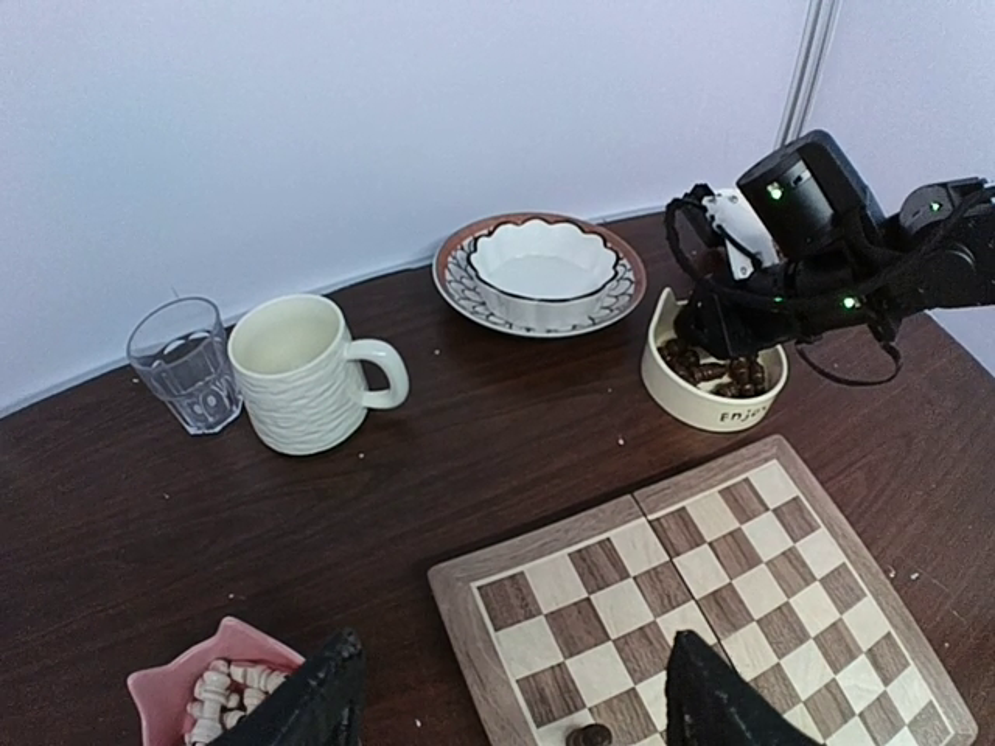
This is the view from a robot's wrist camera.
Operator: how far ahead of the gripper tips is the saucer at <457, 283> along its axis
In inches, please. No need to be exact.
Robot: roughly 16 in
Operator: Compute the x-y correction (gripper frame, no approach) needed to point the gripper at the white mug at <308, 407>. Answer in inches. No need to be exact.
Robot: left 6 in / down 3 in
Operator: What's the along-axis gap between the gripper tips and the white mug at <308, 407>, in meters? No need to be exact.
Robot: roughly 0.25 m
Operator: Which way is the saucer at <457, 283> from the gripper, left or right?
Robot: left
